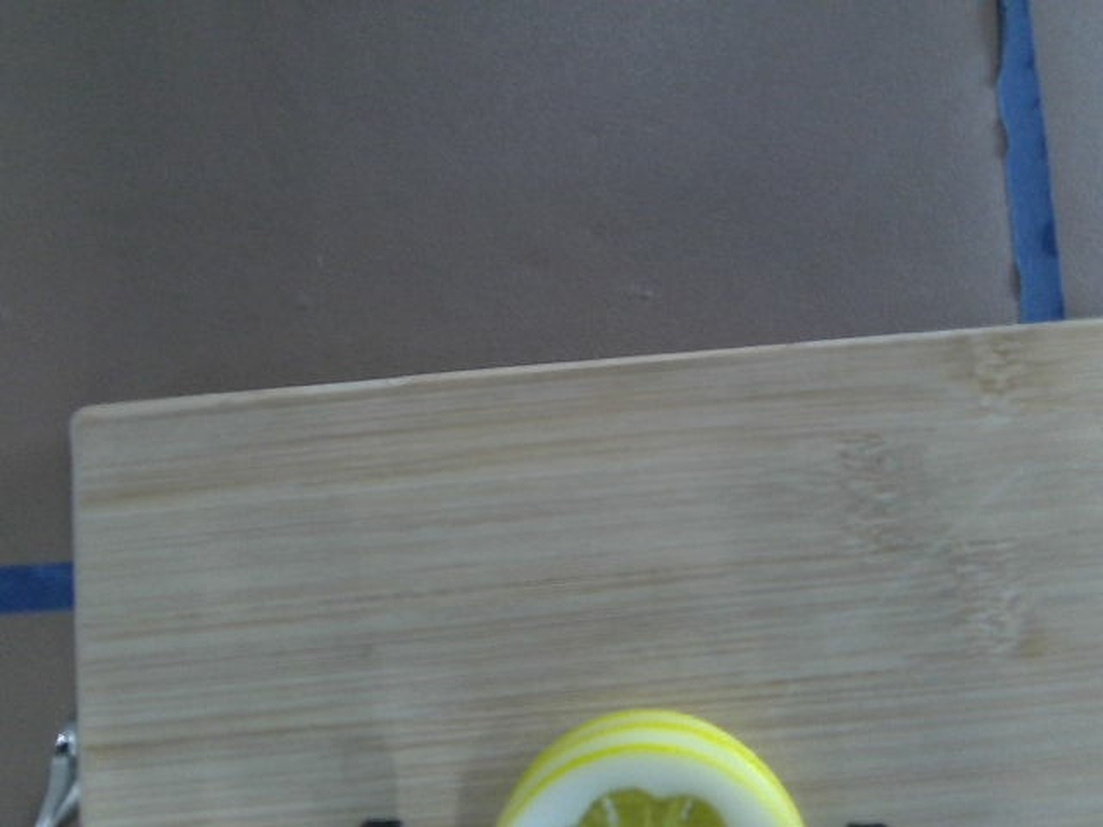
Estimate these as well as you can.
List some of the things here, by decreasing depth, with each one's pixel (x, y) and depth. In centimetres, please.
blue tape strip: [1019, 97]; 18.4 cm
blue tape strip: [23, 588]; 17.3 cm
shiny metal object: [61, 802]; 15.8 cm
wooden cutting board: [876, 564]; 15.7 cm
yellow lemon slice: [633, 767]; 13.7 cm

